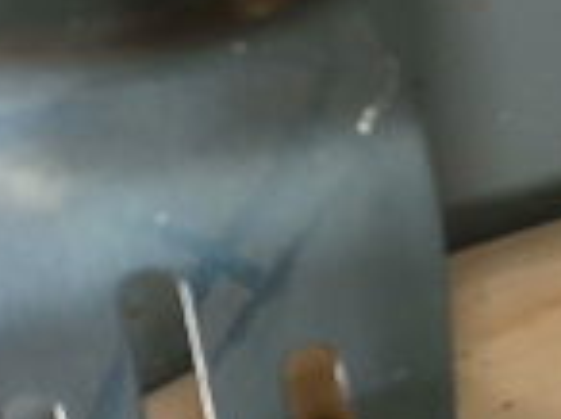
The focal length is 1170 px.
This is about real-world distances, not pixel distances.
Q1. Give an estimate of the distance between point (493, 140) and point (397, 36).
A1. 0.7 inches

Q2. How far do you reckon point (459, 86) is from point (543, 247)?
A2. 0.8 inches

Q3. Distance of point (397, 36) from the lens?
A3. 5.0 inches

Q4. Point (459, 351) to point (524, 159), how far?
A4. 1.0 inches

Q5. Let me know the depth of point (543, 247).
A5. 4.9 inches

Q6. Less than 9 inches from the camera: is that where point (459, 351) is?
A6. Yes

Q7. If I'm looking through this camera, how far away is point (524, 159)?
A7. 5.3 inches

Q8. Does point (459, 197) lie beyond 10 inches of the camera?
A8. No

